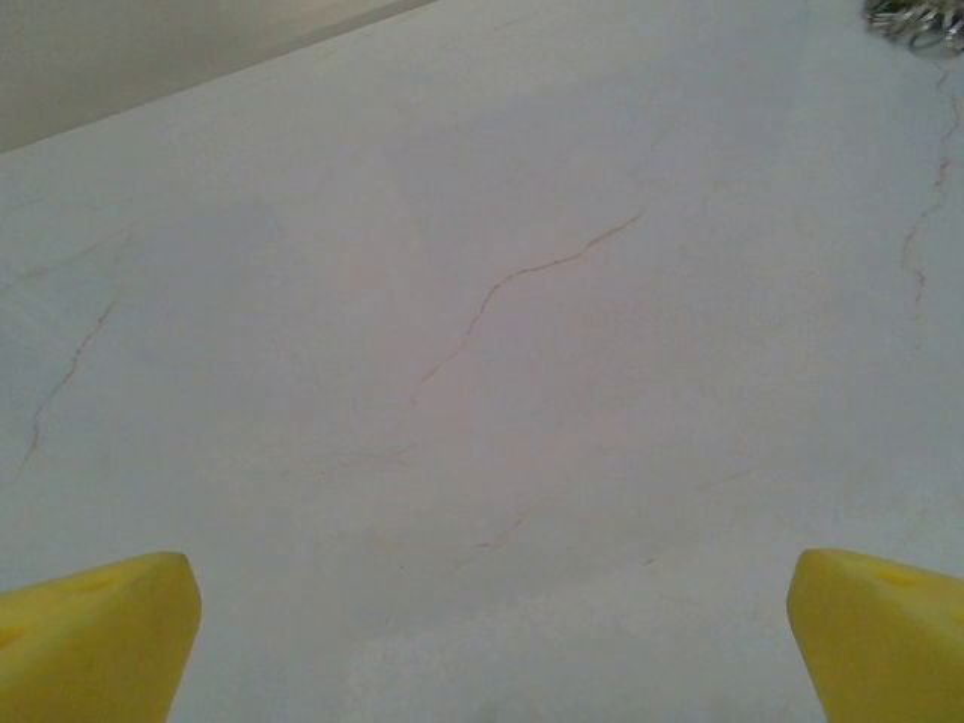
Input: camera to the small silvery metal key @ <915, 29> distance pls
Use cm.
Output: Around 29 centimeters
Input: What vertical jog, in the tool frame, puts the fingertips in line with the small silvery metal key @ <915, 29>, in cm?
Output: 9 centimeters up
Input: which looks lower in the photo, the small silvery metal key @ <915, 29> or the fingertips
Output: The fingertips
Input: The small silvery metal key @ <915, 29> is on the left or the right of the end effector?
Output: Right
